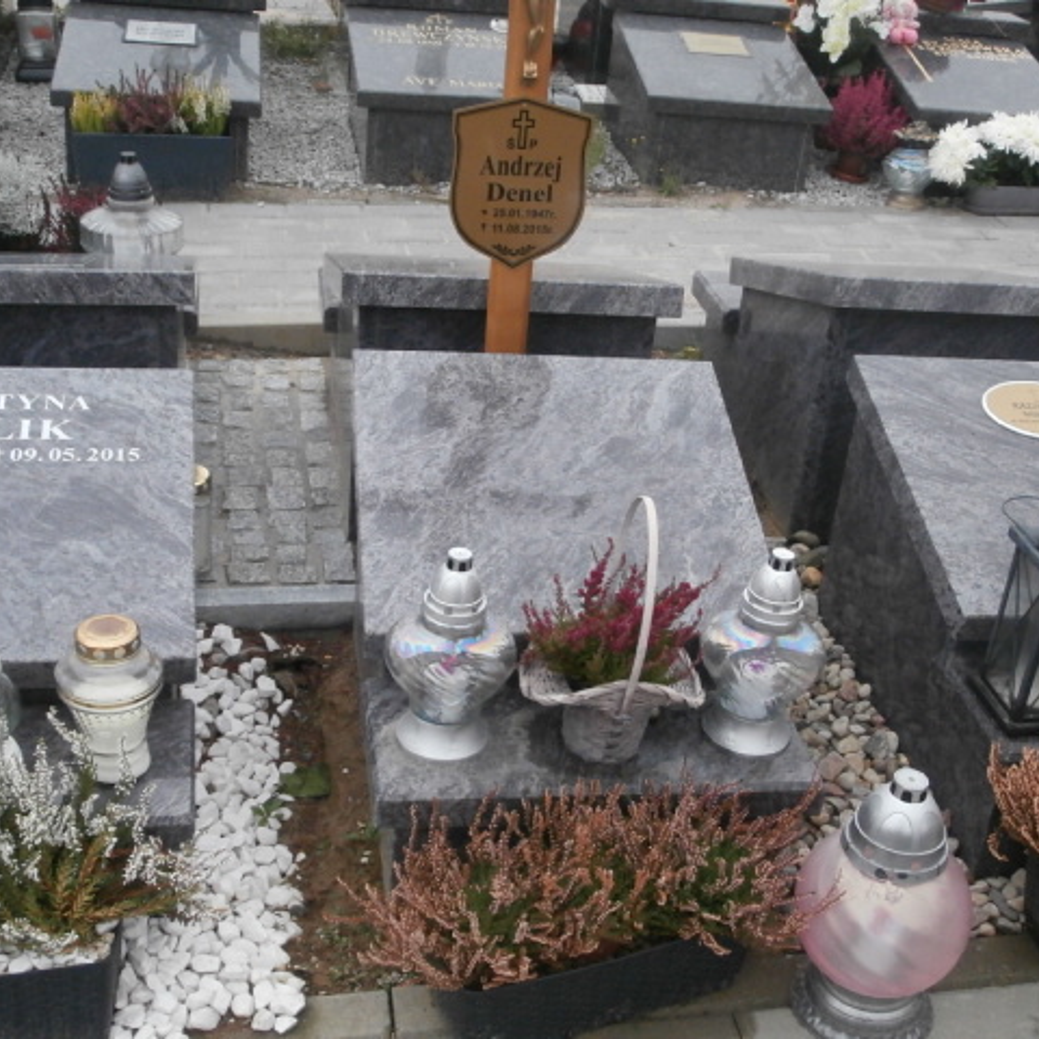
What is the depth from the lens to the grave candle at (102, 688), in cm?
198.2
